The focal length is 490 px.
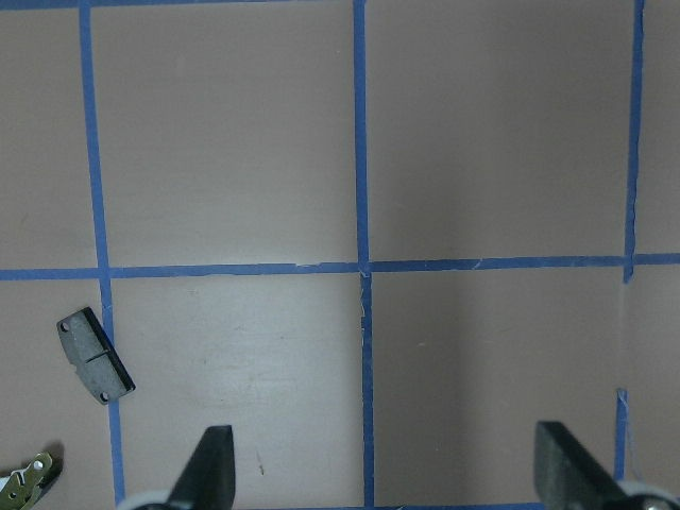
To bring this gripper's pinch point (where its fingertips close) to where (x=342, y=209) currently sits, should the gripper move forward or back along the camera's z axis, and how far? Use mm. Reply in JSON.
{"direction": "forward", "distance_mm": 288}

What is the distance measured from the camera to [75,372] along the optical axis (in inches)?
18.24

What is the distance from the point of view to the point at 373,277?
0.455m

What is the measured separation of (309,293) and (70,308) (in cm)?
22.3

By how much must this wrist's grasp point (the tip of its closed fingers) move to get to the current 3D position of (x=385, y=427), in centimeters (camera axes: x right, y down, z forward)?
(2.8, 10.5, 31.0)

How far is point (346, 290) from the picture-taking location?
45.6 cm

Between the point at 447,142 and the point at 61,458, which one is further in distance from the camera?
the point at 61,458

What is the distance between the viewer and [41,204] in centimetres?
44.8

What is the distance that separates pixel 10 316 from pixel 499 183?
46.9 centimetres

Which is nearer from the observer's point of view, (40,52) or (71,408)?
(40,52)

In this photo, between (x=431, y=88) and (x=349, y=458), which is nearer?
(x=431, y=88)

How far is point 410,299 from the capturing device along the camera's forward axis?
0.457 m

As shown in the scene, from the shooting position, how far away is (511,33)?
0.432m

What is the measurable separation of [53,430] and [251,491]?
19.8 cm

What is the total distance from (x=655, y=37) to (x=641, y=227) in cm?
16.8

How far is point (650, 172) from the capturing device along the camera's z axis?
444 millimetres

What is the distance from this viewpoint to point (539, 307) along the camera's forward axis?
1.499 feet

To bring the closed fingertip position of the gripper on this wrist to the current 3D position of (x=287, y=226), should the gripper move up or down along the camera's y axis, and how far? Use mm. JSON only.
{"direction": "up", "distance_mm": 85}

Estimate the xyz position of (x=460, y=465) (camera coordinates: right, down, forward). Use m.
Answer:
(0.113, 0.201, 0.474)

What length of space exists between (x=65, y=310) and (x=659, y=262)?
0.551m

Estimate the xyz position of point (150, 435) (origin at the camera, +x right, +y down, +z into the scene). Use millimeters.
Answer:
(-184, 171, 471)

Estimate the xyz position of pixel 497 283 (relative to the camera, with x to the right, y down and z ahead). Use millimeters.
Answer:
(143, 24, 455)

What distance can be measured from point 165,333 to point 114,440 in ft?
0.387

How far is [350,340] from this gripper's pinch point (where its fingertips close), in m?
0.302

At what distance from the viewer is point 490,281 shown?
0.454m
